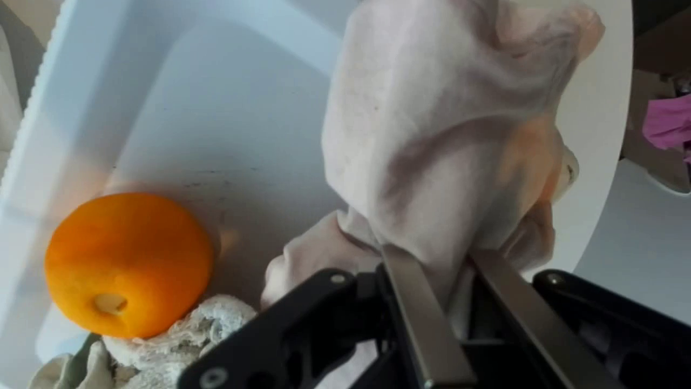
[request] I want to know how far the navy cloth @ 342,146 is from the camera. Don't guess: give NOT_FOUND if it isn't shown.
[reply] NOT_FOUND
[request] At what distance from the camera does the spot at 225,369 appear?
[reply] 8.1cm
